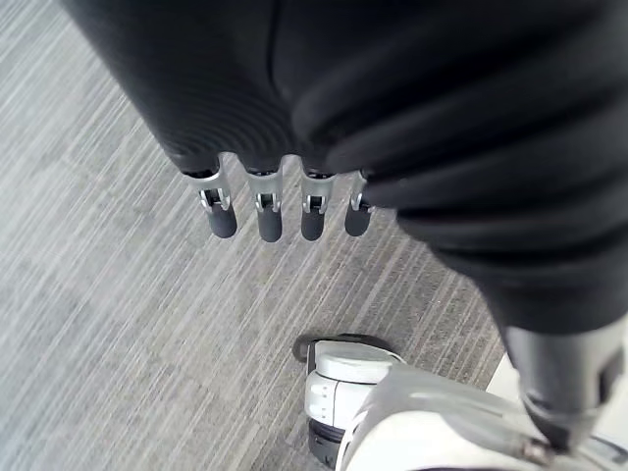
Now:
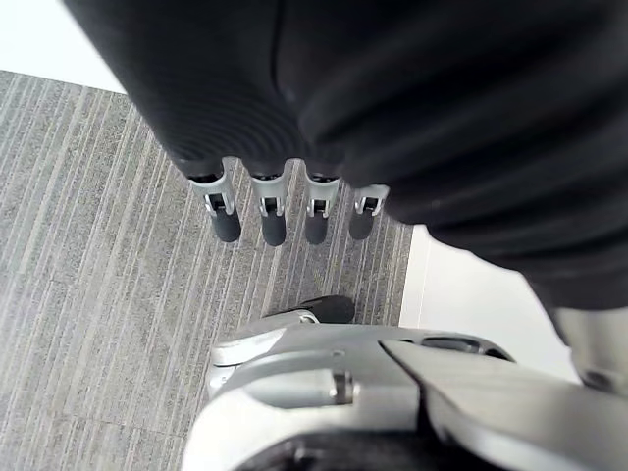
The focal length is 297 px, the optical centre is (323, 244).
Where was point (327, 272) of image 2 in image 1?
[420, 313]
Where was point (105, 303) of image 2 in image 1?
[220, 273]
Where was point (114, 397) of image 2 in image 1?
[202, 357]
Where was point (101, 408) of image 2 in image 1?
[189, 363]
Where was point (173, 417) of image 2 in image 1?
[243, 394]
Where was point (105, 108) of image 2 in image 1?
hidden
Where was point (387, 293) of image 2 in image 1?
[476, 357]
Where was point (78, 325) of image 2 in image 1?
[193, 284]
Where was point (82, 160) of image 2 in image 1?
hidden
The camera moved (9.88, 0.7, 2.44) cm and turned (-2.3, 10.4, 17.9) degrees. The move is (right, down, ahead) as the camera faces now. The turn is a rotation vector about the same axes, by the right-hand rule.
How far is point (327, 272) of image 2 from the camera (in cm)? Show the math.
Same point in image 1: (420, 313)
Lens distortion: small
Corrected for the turn = (420, 313) rotated by (2.3, -10.4, -17.9) degrees = (377, 275)
Parallax in x = 377 - 327 = 50 px
Pixels from centre = 377 - 323 = 54 px
Depth = (focal length * move right - pixels from centre * move ahead) / parallax = (297 * 9.88 - 54 * 2.44) / 50 = (2934.36 - 131.76) / 50 = 2802.6 / 50 = 56.1 cm
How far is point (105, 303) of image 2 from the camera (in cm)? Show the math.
Same point in image 1: (220, 273)
Lens distortion: small
Corrected for the turn = (220, 273) rotated by (2.3, -10.4, -17.9) degrees = (170, 304)
Parallax in x = 170 - 105 = 65 px
Pixels from centre = 170 - 323 = -153 px
Depth = (focal length * move right - pixels from centre * move ahead) / parallax = (297 * 9.88 - (-153) * 2.44) / 65 = (2934.36 - (-373.32)) / 65 = 3307.68 / 65 = 50.9 cm
